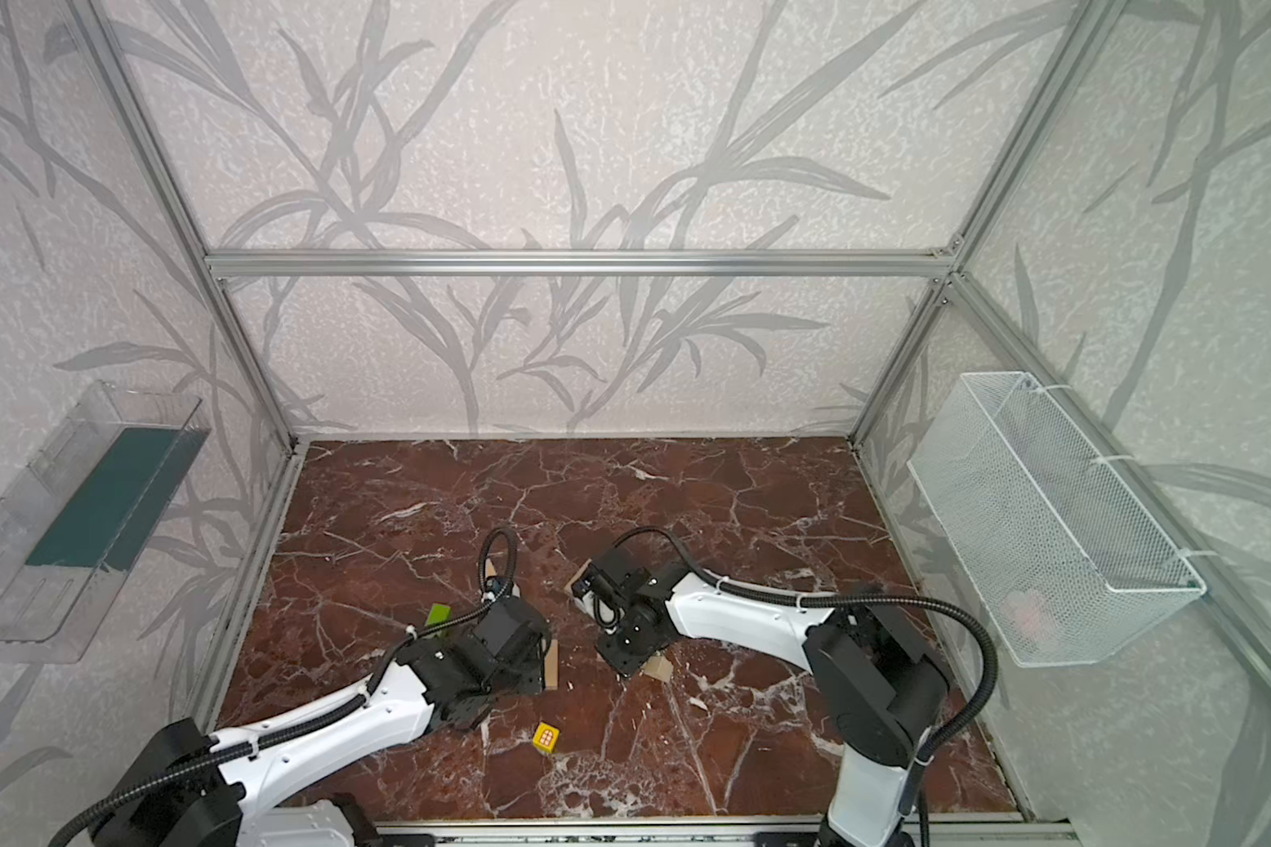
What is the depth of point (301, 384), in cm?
117.6
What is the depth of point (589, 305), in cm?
105.9
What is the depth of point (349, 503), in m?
1.14
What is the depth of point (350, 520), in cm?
111.8
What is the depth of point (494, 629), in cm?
63.5
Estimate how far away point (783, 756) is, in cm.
84.4
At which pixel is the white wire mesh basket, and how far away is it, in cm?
(1063, 555), 64.6 cm
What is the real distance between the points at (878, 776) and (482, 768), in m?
0.50
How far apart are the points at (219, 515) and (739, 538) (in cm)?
92.2
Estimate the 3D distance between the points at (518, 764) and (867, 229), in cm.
97.4
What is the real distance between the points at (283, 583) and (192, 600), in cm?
13.6
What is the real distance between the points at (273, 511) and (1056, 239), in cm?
132.3
